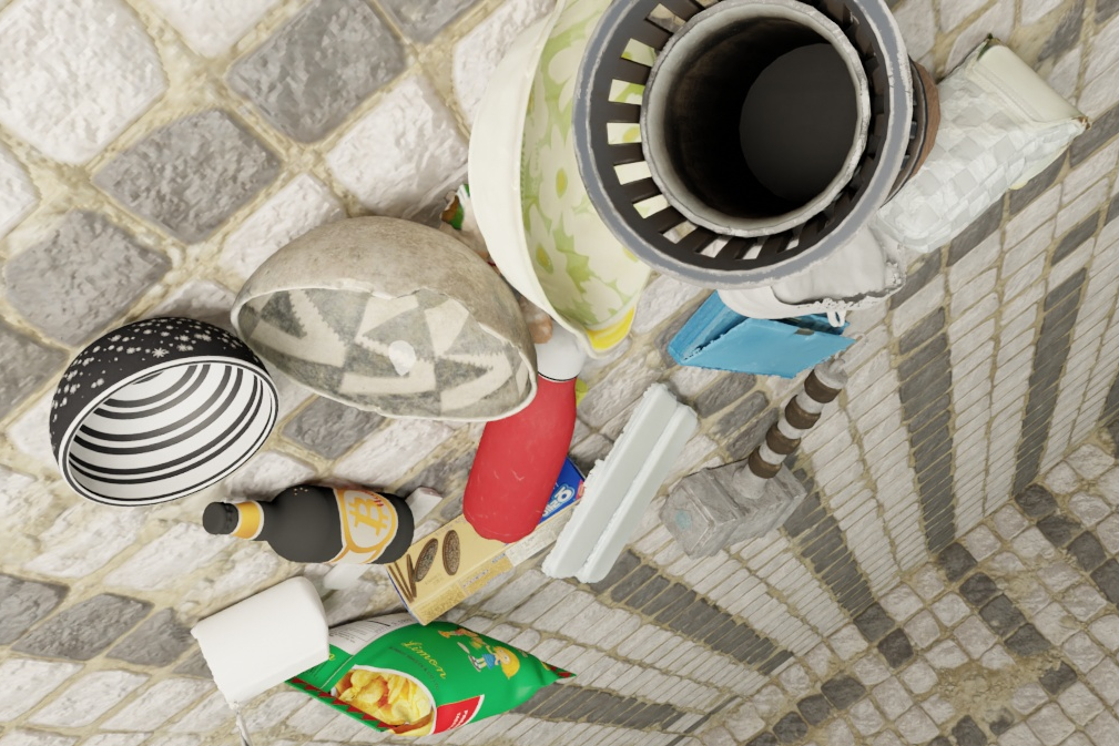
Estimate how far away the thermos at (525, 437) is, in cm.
84.0
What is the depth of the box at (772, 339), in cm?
99.4
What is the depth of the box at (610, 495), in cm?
99.1
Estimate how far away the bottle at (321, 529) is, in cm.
77.4
